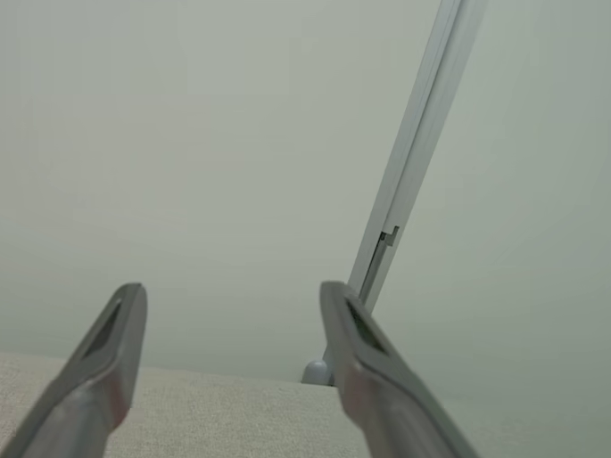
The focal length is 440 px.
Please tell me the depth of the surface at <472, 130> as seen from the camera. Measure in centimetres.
72.6 centimetres.
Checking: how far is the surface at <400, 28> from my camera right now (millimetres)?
641 millimetres.
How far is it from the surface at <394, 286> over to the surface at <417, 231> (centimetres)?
10.2 centimetres.
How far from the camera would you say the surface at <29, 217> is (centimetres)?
56.2 centimetres.
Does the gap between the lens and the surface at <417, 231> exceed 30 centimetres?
Yes.
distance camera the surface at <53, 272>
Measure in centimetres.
59.1 centimetres.
